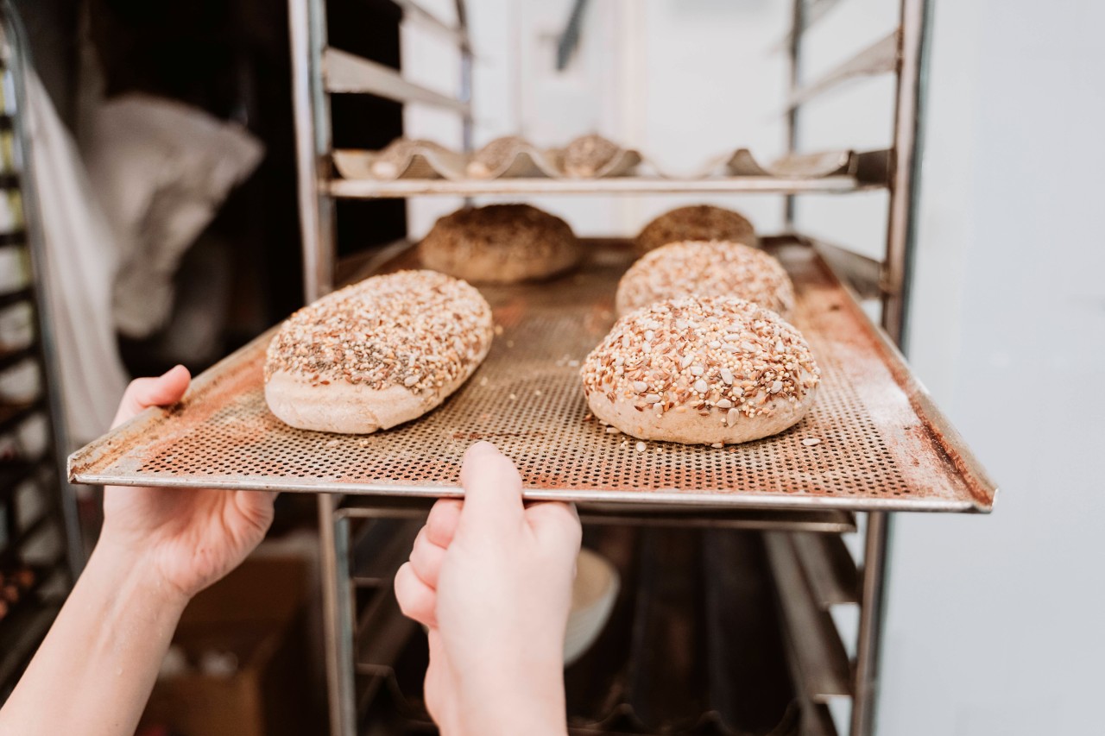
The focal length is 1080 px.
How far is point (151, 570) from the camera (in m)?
0.58
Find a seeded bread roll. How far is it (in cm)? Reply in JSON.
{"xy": [701, 373], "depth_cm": 53.3}
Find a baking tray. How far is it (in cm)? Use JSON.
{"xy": [559, 425], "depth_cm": 55.2}
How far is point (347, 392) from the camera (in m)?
0.55
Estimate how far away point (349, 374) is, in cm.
55.2
